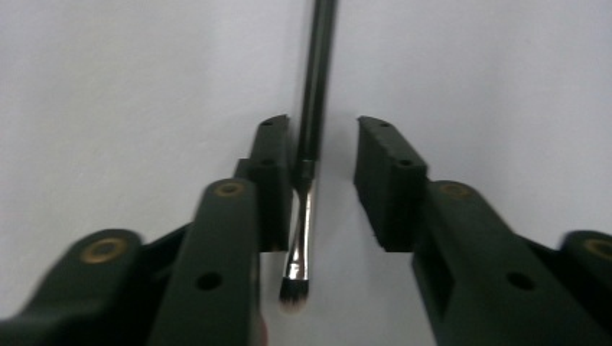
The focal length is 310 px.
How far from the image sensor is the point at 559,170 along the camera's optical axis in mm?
124

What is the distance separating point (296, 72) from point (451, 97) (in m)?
0.061

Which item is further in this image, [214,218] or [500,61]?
[500,61]

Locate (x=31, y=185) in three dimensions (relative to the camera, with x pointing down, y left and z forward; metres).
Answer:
(0.005, 0.105, 0.118)

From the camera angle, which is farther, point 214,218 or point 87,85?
point 87,85

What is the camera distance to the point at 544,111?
0.123 m

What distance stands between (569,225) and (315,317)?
108 mm

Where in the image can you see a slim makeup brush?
(309, 166)

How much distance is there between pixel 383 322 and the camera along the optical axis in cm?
12.5

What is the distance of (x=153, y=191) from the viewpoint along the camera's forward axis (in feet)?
0.393

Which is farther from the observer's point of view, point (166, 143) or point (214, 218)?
point (166, 143)

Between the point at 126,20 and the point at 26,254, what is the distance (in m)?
0.097

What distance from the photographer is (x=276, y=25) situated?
118 millimetres

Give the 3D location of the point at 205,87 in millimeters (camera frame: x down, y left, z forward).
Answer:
(-33, 38, 118)

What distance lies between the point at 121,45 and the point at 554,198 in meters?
0.178

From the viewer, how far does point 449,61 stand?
121mm

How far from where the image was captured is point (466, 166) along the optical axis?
123mm

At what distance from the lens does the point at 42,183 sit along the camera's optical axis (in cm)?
11.8
